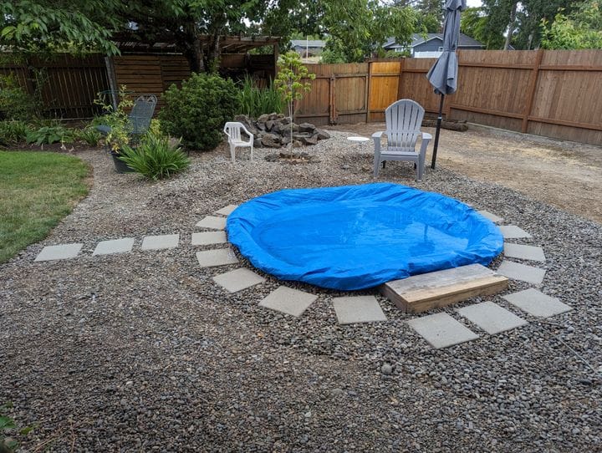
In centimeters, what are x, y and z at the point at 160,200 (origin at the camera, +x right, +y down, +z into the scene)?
(-148, -28, 411)

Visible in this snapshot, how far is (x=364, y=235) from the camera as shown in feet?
10.9

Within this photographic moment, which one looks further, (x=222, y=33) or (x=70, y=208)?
(x=222, y=33)

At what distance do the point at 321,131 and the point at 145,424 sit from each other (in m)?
6.31

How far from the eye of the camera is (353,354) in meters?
1.94

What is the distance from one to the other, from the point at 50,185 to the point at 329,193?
326 centimetres

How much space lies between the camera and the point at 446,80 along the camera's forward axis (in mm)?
4879

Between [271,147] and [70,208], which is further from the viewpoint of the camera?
[271,147]

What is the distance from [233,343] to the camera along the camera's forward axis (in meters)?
2.02

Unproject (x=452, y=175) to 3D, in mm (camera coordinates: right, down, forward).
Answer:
(1959, -664, 5027)

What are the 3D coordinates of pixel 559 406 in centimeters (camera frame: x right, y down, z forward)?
(108, 75, 163)

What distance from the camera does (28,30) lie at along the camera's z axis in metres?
3.94

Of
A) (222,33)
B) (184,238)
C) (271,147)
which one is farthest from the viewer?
(222,33)

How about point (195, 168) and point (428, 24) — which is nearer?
point (195, 168)

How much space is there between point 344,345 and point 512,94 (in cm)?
786

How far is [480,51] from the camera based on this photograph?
8344 mm

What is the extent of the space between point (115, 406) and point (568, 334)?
2255 millimetres

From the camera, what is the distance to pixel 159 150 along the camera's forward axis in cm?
473

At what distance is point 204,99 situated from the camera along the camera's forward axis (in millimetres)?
5652

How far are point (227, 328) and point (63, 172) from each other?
4.21 meters

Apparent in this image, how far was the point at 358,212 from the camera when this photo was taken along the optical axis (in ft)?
12.6

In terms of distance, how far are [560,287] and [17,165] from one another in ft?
20.7

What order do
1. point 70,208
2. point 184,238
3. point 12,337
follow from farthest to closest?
point 70,208 → point 184,238 → point 12,337
